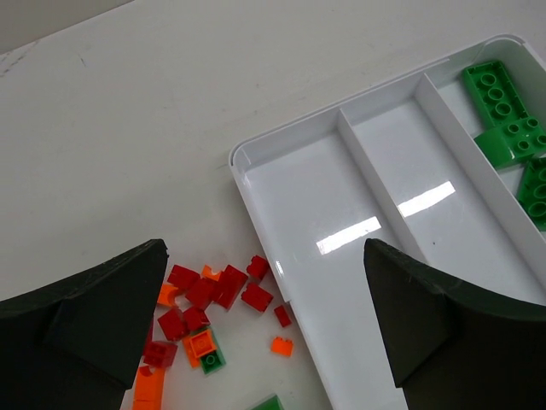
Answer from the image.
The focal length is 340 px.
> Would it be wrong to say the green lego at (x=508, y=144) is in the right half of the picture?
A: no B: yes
A
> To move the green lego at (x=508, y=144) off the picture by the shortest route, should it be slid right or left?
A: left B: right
B
